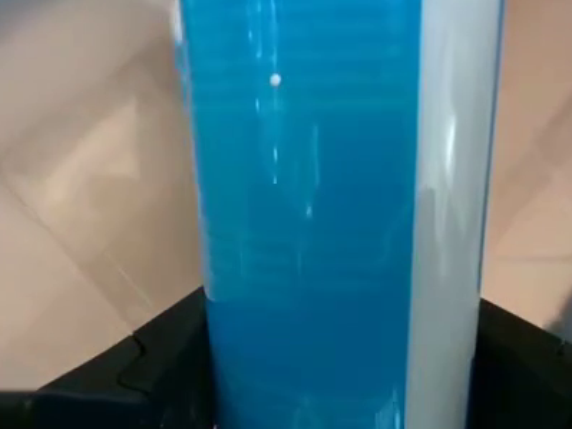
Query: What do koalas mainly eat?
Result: Koalas mainly eat eucalyptus leaves.
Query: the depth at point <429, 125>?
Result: 6.2 cm
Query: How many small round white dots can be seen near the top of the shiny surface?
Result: There is one small round white dot.
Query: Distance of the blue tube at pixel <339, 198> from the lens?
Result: 6.4 cm
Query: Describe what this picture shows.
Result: A shiny blue object with a white stripe down its right side fills the middle of the view, with black gripper parts on both sides at the bottom and a blurry beige surface behind.
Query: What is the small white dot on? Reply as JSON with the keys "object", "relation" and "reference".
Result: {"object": "small white dot", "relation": "on", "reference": "shiny blue surface"}
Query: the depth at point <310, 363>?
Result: 7.0 cm
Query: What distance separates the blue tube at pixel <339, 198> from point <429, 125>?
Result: 1.5 cm
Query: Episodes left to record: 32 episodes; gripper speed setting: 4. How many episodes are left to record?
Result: There are 32 episodes left to record.
